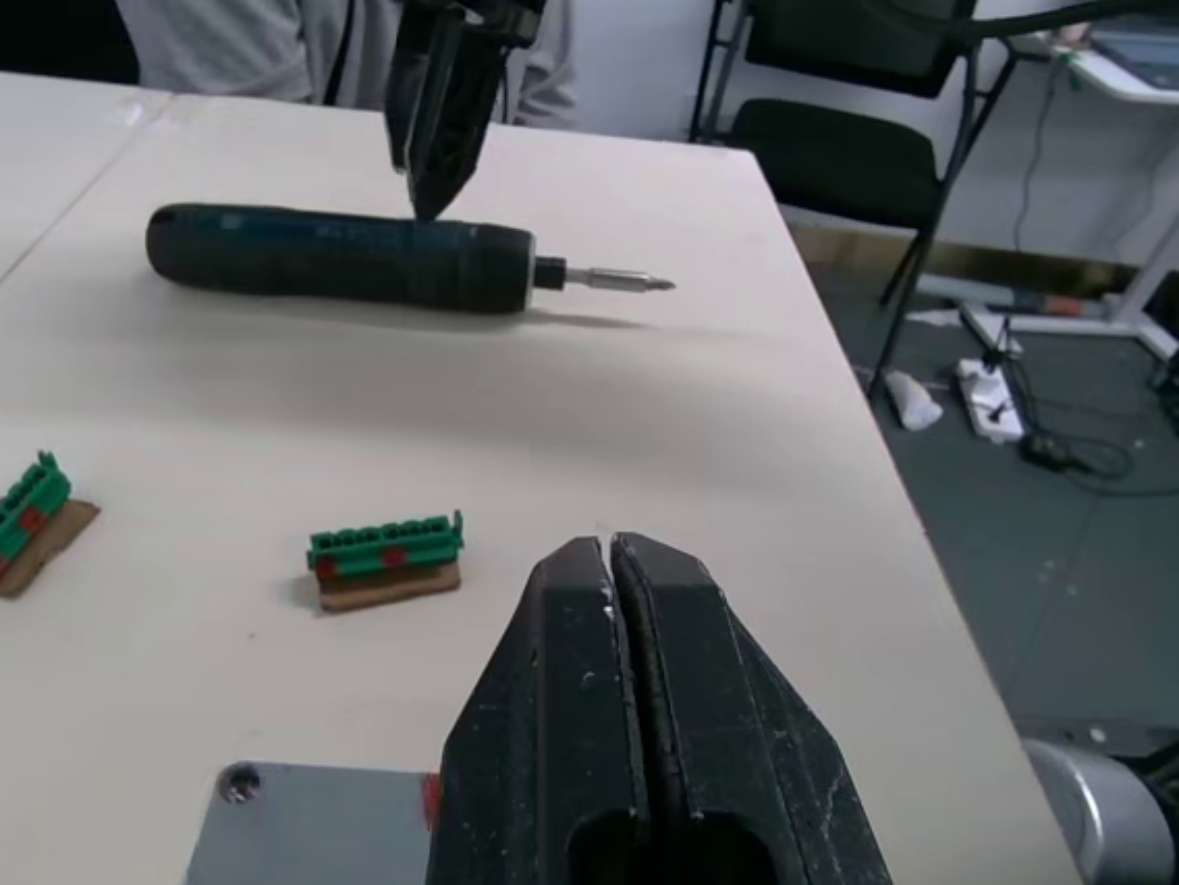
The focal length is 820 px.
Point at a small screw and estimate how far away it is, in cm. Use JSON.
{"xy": [241, 784], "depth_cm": 15.2}
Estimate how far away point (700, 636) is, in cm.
7.1
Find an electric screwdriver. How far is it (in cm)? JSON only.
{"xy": [218, 248], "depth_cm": 35.2}
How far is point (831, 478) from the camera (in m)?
0.318
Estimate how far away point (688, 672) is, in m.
0.068
